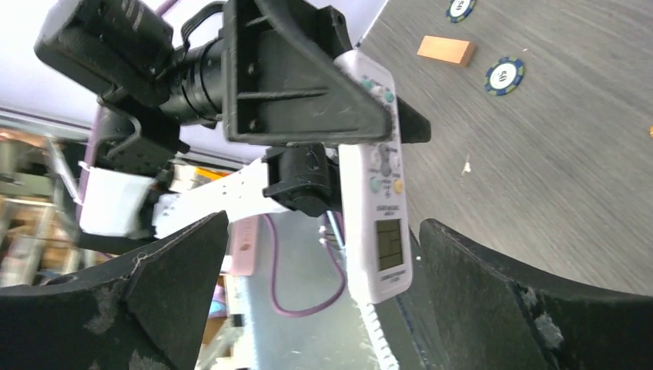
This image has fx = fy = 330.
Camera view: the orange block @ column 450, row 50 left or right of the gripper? right
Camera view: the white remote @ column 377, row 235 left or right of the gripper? right
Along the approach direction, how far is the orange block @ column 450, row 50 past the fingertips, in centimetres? 28.8
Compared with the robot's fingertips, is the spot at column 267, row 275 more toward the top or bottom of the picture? bottom
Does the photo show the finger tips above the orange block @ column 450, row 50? no
